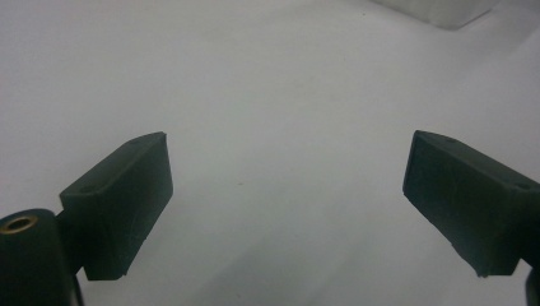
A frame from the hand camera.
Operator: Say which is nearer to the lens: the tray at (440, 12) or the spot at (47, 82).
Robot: The spot at (47, 82).
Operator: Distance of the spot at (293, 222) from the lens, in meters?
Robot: Approx. 0.141 meters.
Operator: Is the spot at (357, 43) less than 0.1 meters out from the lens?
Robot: No.
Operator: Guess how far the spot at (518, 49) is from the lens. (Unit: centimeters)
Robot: Approx. 29.4 centimeters.
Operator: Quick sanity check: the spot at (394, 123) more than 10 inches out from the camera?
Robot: No.
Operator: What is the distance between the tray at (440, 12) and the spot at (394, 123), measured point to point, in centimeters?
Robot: Approx. 20.6 centimeters.
